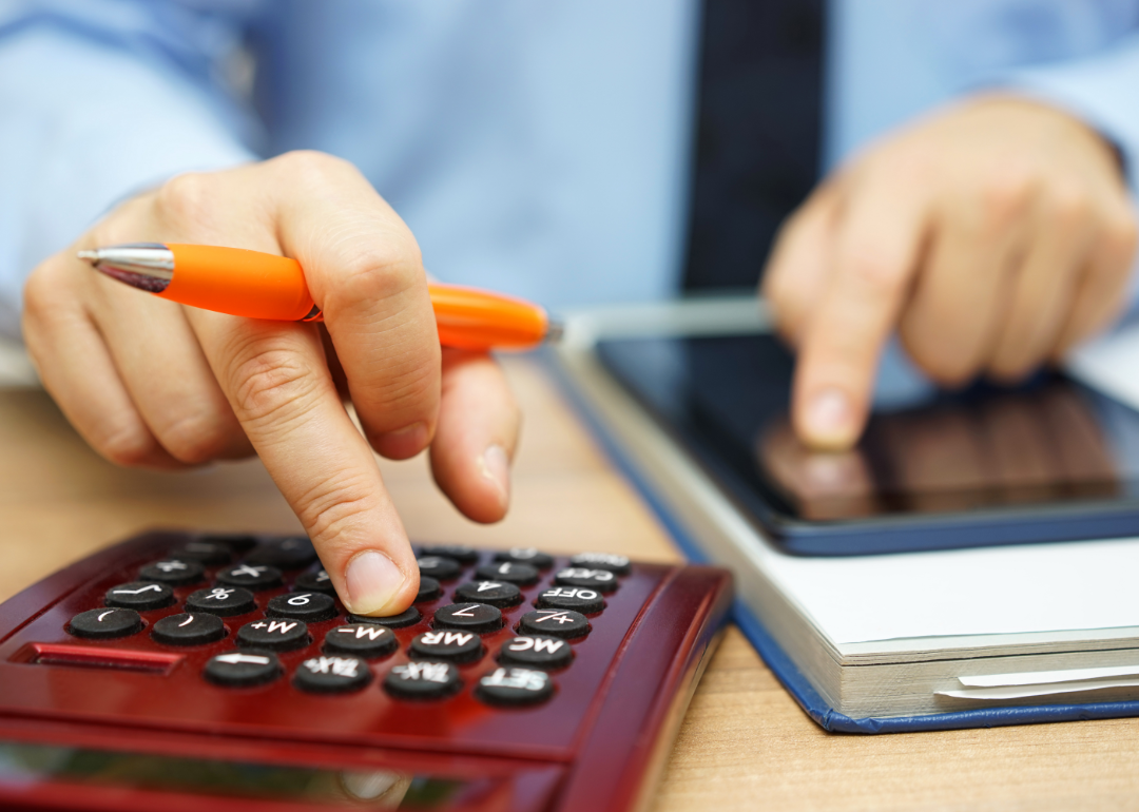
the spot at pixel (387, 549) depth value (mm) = 320
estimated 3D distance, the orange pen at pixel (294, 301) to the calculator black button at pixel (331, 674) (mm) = 101
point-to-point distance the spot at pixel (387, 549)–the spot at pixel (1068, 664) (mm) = 177
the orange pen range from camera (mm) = 318
